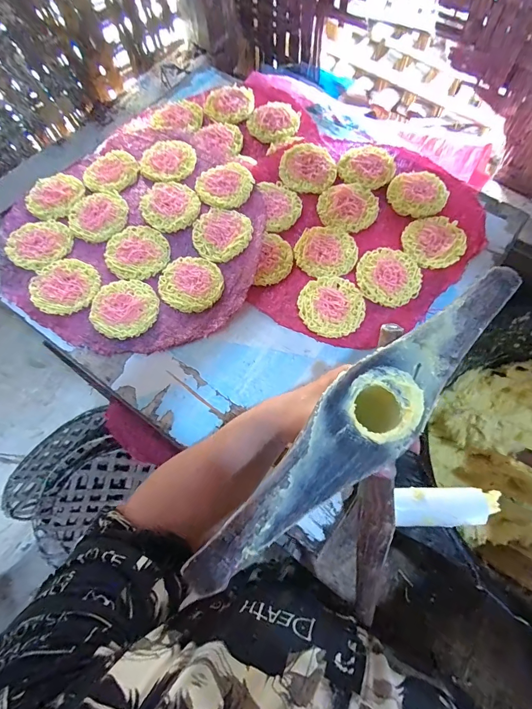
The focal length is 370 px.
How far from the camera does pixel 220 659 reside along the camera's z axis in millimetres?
236

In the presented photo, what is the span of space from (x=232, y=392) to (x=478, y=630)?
19.31 inches

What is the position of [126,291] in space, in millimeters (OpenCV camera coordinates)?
(-171, -77, 452)

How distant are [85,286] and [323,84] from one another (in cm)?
71.0

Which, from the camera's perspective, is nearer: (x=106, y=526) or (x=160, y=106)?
(x=106, y=526)

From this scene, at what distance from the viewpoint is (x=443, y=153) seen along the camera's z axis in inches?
27.22

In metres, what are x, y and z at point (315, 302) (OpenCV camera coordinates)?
(0.060, -0.063, 0.441)

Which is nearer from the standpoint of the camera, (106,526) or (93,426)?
(106,526)

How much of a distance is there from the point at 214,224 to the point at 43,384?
65.6cm

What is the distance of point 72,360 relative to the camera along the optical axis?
0.433 meters

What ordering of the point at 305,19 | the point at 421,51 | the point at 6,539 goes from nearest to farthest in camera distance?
1. the point at 305,19
2. the point at 421,51
3. the point at 6,539

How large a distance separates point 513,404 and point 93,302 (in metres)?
0.656

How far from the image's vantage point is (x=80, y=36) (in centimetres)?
67.5

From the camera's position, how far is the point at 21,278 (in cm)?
47.0

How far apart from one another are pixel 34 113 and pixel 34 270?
0.409 m

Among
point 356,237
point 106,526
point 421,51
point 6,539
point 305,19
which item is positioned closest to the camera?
point 106,526

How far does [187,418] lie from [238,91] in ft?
1.760

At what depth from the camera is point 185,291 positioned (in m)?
0.456

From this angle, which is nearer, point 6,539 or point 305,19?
point 305,19

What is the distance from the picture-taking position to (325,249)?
47.2 cm

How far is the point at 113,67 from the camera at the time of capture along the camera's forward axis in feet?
2.421

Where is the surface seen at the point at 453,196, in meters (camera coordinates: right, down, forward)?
(0.261, -0.220, 0.509)

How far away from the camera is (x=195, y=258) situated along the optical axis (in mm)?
477
